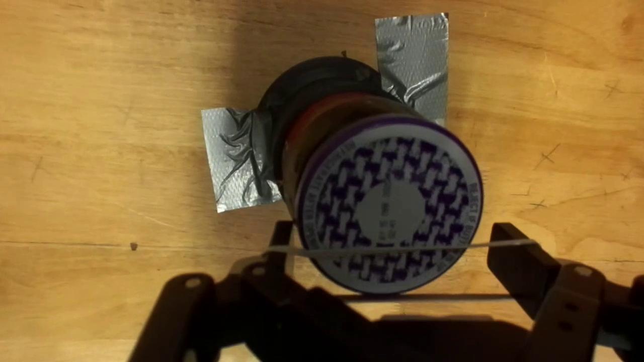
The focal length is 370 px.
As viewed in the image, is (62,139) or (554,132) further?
(554,132)

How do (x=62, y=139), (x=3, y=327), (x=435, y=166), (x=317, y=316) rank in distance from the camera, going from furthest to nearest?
(x=3, y=327), (x=62, y=139), (x=435, y=166), (x=317, y=316)

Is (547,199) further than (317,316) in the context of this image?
Yes

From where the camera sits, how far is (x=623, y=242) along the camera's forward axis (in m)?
0.316

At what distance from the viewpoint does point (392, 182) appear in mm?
122

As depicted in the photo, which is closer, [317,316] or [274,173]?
[317,316]

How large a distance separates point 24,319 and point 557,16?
1.394 feet

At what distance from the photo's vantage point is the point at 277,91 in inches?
9.24

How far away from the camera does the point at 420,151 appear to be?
11.9 centimetres

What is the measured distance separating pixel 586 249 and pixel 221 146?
0.311 metres

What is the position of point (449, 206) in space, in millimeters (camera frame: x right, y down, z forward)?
(44, 8, 128)

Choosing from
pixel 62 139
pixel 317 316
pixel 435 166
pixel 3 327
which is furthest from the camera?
pixel 3 327

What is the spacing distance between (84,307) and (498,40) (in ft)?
1.134

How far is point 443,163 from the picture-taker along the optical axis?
0.122 m

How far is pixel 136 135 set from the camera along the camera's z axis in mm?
235

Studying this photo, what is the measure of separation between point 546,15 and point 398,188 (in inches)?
8.22

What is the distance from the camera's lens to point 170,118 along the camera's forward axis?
0.235m

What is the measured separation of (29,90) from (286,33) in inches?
6.14

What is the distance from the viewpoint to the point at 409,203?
126 millimetres

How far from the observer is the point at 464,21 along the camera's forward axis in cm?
24.1

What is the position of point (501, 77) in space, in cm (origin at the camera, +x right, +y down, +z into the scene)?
(12.3, -7.3, 25.7)

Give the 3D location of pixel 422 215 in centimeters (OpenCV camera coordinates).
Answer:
(3.4, 1.2, 12.8)

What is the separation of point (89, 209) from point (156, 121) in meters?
0.076
